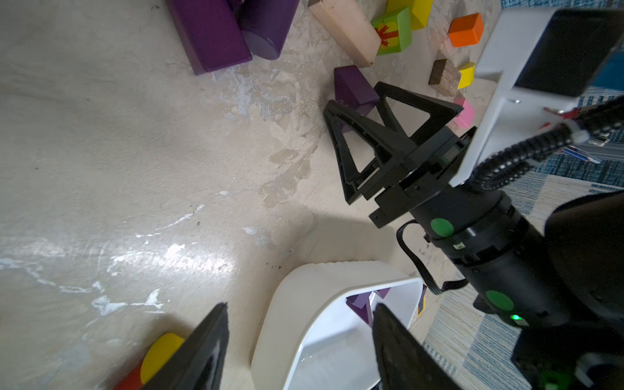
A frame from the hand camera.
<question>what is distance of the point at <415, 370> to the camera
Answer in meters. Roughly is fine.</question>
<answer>It's roughly 0.06 m from the lens.</answer>
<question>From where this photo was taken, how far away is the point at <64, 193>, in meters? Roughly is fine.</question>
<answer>I'd say 0.12 m.</answer>
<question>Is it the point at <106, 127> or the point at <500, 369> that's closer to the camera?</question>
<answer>The point at <106, 127> is nearer the lens.</answer>
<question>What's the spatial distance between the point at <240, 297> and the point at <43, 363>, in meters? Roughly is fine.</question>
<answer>I get 0.12 m.</answer>
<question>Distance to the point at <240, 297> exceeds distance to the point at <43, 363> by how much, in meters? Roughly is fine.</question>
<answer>by 0.07 m</answer>
